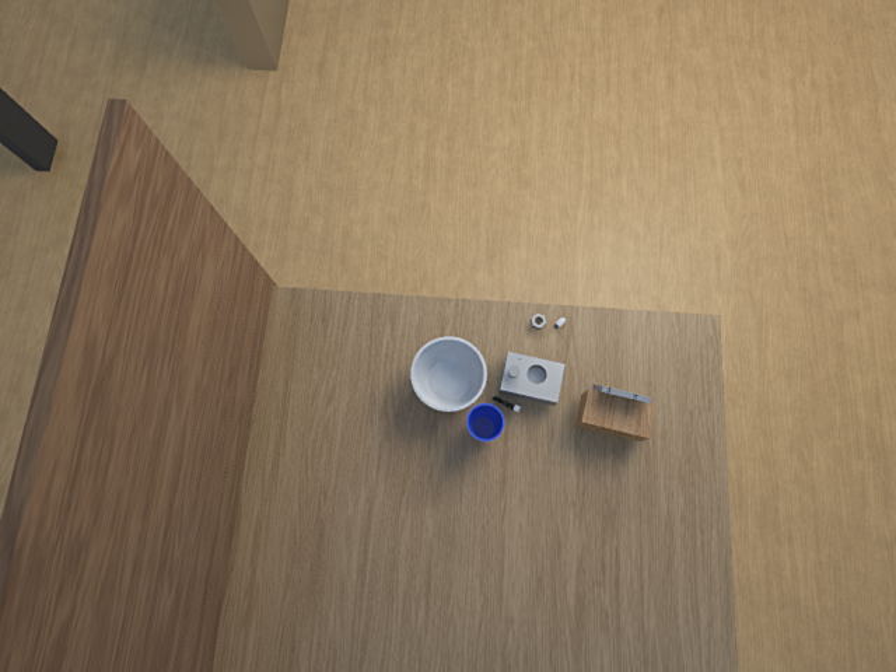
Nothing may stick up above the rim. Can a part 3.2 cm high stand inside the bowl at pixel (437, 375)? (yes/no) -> Yes
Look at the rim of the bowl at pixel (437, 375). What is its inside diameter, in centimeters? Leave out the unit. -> 12.6
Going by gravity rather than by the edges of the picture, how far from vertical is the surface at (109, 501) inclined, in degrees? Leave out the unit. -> 0
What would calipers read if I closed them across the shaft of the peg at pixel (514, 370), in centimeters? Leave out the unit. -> 2.1
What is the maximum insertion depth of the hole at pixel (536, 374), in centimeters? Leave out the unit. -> 2.1
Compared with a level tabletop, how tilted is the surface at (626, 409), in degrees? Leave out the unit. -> 0
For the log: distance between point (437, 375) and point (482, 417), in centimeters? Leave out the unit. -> 11.5
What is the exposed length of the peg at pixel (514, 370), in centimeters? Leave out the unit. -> 1.6
